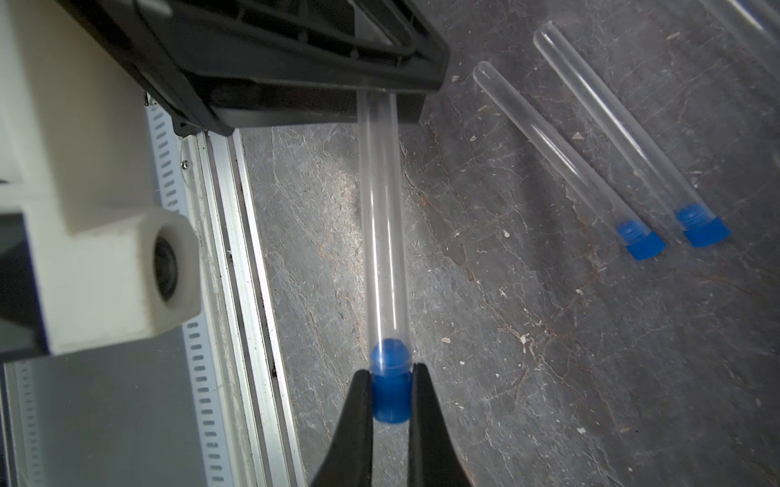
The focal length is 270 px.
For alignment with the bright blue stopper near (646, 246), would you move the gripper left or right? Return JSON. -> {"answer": "right"}
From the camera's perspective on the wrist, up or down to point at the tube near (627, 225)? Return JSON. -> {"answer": "up"}
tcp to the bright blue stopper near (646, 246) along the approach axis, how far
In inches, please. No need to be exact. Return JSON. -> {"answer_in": 3}
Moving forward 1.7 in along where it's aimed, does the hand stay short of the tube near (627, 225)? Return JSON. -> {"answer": true}
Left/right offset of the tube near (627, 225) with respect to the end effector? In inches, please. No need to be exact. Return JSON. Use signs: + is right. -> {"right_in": 6}
